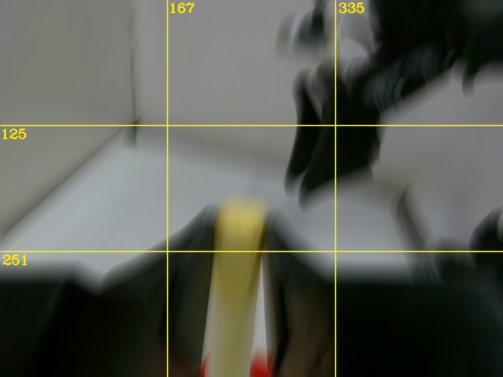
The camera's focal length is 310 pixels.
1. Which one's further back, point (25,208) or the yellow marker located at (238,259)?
point (25,208)
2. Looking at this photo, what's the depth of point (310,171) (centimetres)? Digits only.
31.9
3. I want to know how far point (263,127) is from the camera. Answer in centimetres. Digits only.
76.5
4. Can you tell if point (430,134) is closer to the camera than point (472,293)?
no
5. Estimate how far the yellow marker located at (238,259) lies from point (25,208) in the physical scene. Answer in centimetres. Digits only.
53.4
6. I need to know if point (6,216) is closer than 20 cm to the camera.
no
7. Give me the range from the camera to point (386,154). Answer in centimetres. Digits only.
75.1
